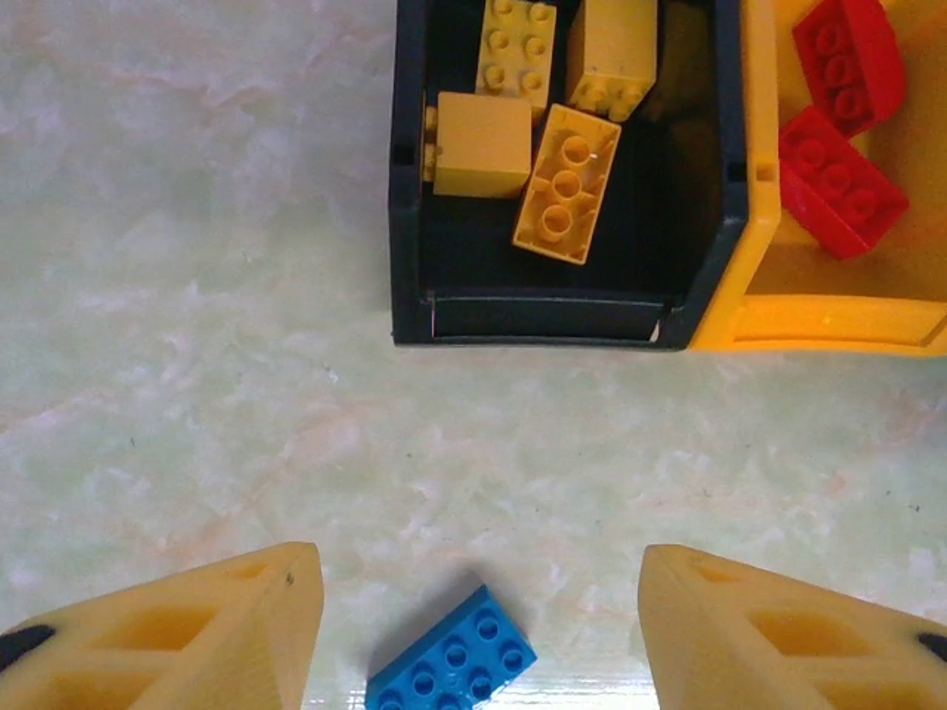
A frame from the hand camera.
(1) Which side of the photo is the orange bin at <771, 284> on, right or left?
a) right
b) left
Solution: a
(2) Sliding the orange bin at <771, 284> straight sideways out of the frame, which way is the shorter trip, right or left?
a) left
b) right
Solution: b
